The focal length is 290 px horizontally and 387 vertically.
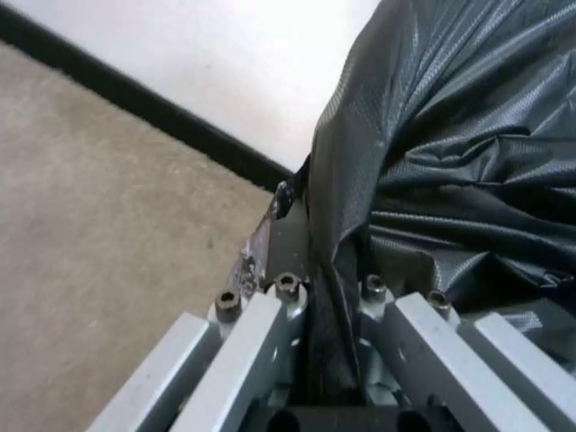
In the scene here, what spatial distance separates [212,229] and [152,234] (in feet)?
0.31

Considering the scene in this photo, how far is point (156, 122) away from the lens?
0.53 metres

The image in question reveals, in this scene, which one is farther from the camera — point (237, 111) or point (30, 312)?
point (237, 111)

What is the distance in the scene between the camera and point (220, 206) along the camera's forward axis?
52.5cm

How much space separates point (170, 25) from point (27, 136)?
24.6cm

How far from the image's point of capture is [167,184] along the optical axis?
0.50m

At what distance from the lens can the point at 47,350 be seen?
32.6 centimetres

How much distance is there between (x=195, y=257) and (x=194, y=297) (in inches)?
2.04

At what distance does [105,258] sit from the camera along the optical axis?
0.40 metres

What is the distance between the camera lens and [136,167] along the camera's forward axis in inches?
18.99

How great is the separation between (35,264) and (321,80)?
442mm

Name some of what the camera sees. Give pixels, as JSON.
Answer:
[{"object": "black film", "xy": [444, 156]}]

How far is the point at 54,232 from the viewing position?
38.6cm

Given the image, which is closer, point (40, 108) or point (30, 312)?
point (30, 312)

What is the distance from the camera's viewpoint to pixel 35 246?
1.210 ft

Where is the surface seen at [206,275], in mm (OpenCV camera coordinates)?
(-125, 66, 452)

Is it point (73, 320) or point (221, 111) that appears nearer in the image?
point (73, 320)

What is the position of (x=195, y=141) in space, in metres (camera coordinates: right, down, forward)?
(-0.172, -0.107, 0.547)
